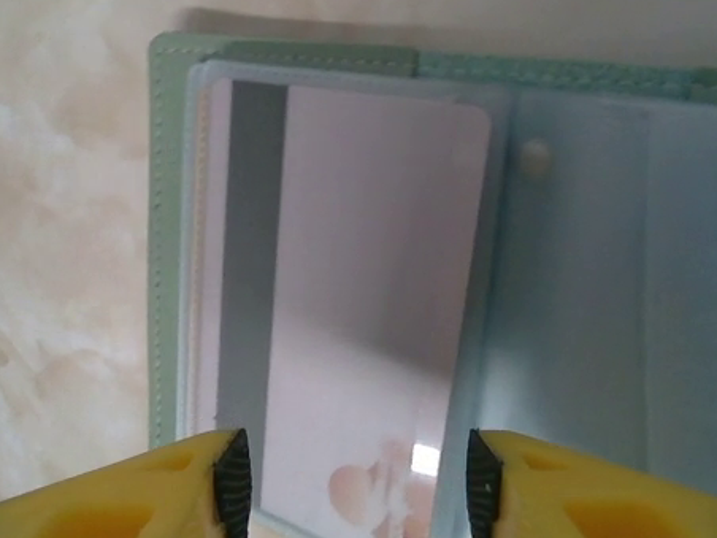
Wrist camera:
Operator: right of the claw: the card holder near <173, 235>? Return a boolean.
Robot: false
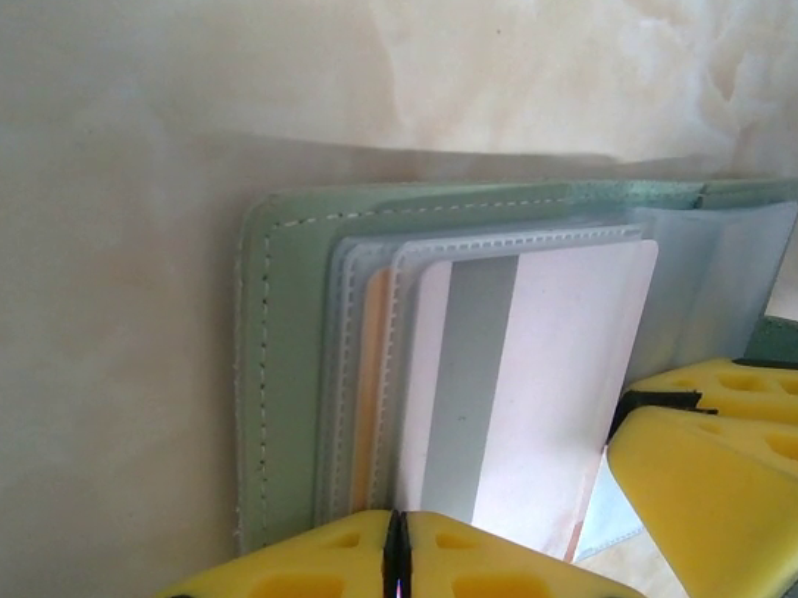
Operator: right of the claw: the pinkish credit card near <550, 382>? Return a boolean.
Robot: true
